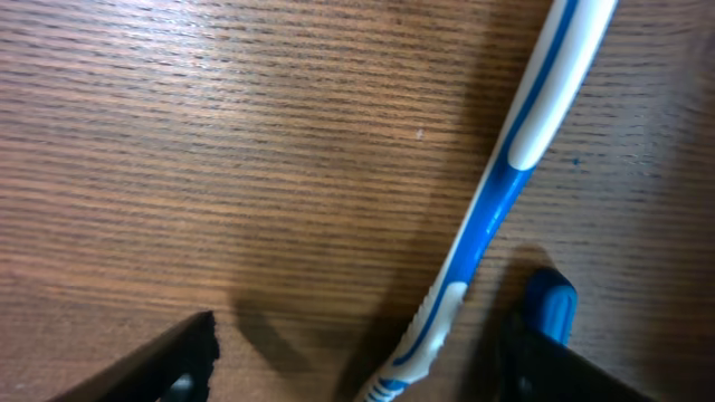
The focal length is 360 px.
How far should the end effector advance along its axis to be level with the toothbrush at pixel column 503, row 190? Use centimetres.
0.6 centimetres.

Gripper needs to face the toothbrush at pixel column 503, row 190. What's the shift across and up/down? Use centimetres.
Right by 3.4 centimetres, up by 3.8 centimetres.

